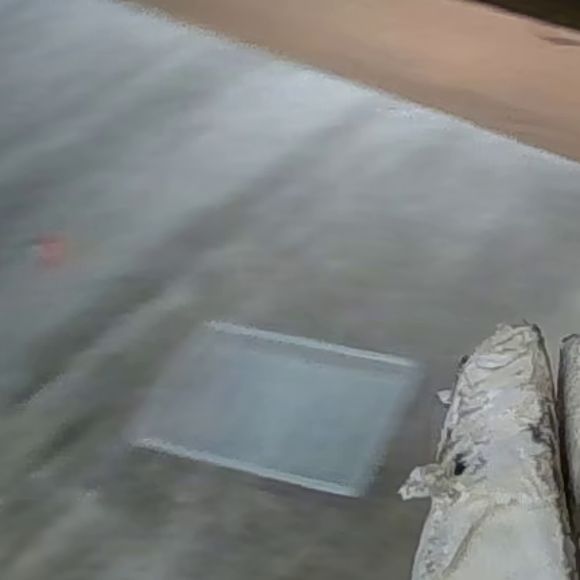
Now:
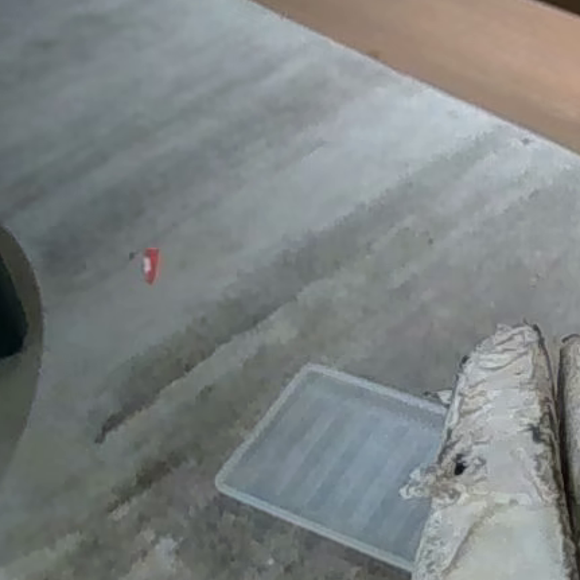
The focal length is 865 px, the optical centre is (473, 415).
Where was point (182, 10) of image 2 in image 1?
[52, 15]
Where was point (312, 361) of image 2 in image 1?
[215, 320]
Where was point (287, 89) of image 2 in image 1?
[166, 80]
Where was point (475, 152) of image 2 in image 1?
[353, 123]
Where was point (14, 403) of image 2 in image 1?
out of view
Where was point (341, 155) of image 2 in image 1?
[223, 135]
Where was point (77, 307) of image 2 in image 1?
out of view
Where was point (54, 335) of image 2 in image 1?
out of view
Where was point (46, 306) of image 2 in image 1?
out of view
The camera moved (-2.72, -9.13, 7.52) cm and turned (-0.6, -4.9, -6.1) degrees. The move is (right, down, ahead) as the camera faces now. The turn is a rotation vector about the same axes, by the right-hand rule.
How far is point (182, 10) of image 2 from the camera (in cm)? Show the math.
Match in image 1: (52, 15)
Lens distortion: small
Corrected for the turn = (52, 15) rotated by (0.6, 4.9, 6.1) degrees = (181, -19)
Shift in y = -19 − 10 = -29 px
Pixels from centre = -19 − 415 = -434 px
Depth = (focal length × move down − pixels from centre × move ahead) ÷ shift = (865 × (-9.13) − (-434) × 7.52) ÷ (-29) = (-7897.45 − (-3263.68)) ÷ (-29) = -4633.77 ÷ (-29) = 159.8 cm
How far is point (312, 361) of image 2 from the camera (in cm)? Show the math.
Match in image 1: (215, 320)
Lens distortion: small
Corrected for the turn = (215, 320) rotated by (0.6, 4.9, 6.1) degrees = (305, 290)
Shift in y = 290 − 361 = -71 px
Pixels from centre = 290 − 415 = -125 px
Depth = (focal length × move down − pixels from centre × move ahead) ÷ shift = (865 × (-9.13) − (-125) × 7.52) ÷ (-71) = (-7897.45 − (-940)) ÷ (-71) = -6957.45 ÷ (-71) = 98.0 cm
